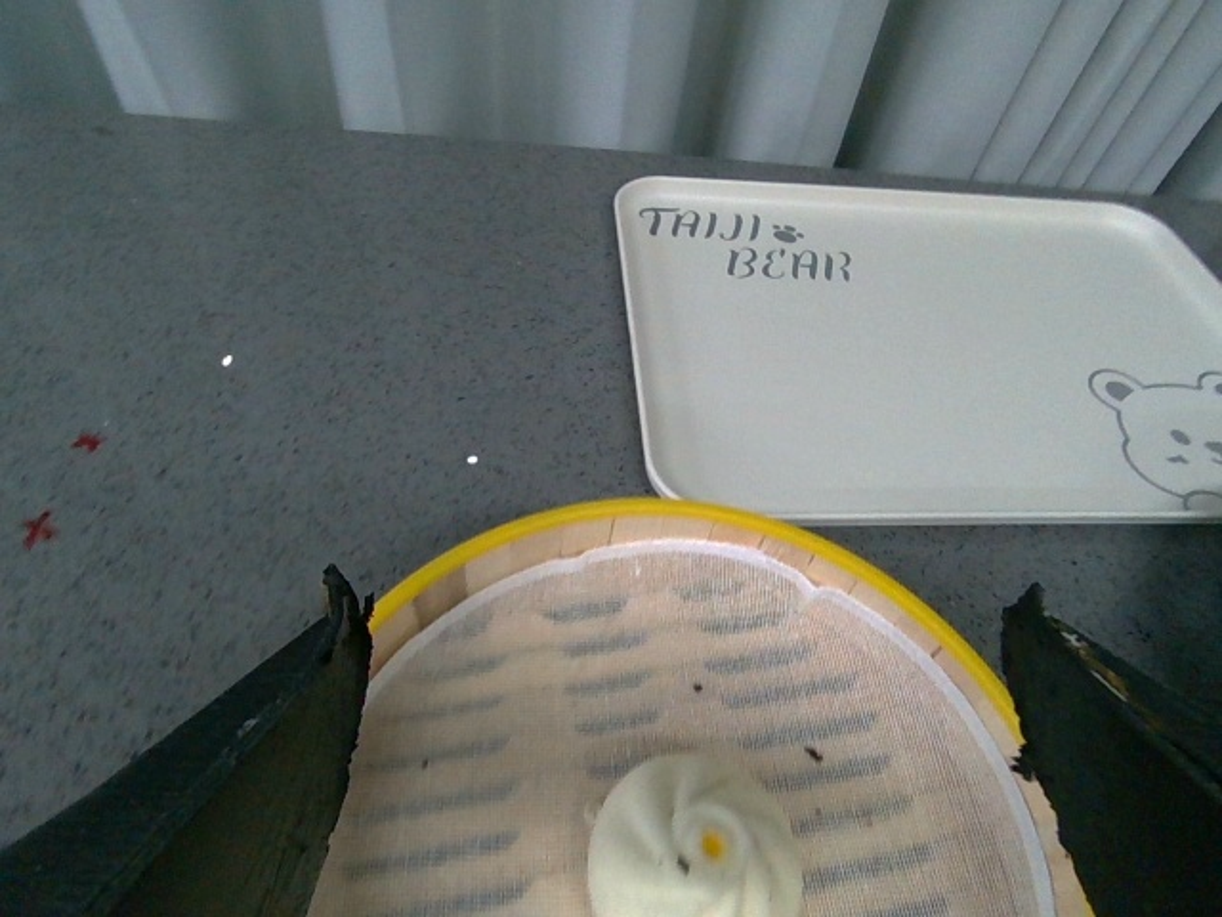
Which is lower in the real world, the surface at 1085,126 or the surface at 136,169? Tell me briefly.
It's the surface at 136,169.

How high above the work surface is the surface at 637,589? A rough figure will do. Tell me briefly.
Its height is 3 cm.

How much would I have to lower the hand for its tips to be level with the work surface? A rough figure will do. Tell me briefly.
The tips are 17 cm up.

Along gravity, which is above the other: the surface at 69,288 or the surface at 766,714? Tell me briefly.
It's the surface at 766,714.

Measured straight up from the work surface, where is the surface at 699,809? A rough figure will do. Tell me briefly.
Its height is 6 cm.

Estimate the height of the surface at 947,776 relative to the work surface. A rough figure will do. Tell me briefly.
It's 3 cm up.

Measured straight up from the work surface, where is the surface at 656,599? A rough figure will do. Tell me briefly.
Its height is 3 cm.

